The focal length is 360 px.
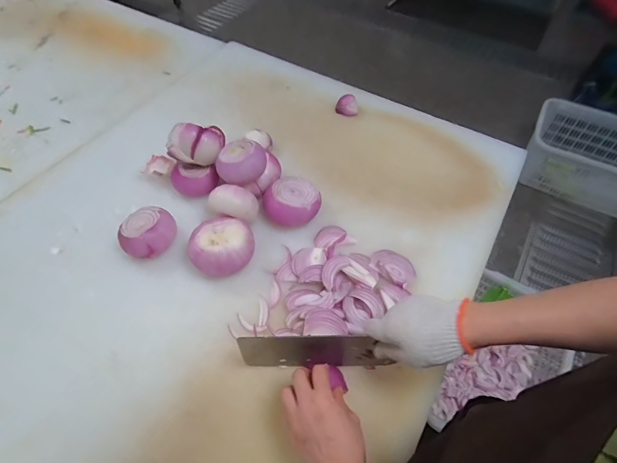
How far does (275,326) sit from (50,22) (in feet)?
3.671

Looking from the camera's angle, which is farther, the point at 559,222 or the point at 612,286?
the point at 559,222

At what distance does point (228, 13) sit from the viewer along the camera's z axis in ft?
7.658

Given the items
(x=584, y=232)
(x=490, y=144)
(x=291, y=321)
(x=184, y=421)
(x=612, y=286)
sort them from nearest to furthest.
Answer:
(x=612, y=286)
(x=184, y=421)
(x=291, y=321)
(x=490, y=144)
(x=584, y=232)

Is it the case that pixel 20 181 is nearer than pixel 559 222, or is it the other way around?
pixel 20 181

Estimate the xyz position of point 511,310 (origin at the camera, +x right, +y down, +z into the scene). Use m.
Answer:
(0.209, 0.082, 0.372)

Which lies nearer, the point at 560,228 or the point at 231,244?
the point at 231,244

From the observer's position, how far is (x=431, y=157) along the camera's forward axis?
735 millimetres

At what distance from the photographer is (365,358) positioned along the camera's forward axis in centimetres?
47.2

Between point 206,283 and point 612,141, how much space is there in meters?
2.049

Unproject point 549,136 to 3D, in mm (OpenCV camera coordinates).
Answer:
(1257, -495, 1886)

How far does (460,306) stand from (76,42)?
1.096 m

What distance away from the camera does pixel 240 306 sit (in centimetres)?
55.2

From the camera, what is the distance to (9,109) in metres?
0.795

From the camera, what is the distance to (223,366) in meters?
0.500

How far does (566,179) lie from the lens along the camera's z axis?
1.595 metres

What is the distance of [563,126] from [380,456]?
1.971 m

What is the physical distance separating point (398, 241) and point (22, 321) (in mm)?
607

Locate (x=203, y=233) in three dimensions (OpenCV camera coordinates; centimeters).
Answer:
(-16.1, 0.3, 55.2)

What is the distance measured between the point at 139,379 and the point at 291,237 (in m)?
0.304

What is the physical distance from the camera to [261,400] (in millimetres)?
478

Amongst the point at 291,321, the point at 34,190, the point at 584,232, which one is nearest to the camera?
the point at 291,321

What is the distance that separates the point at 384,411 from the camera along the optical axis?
471mm
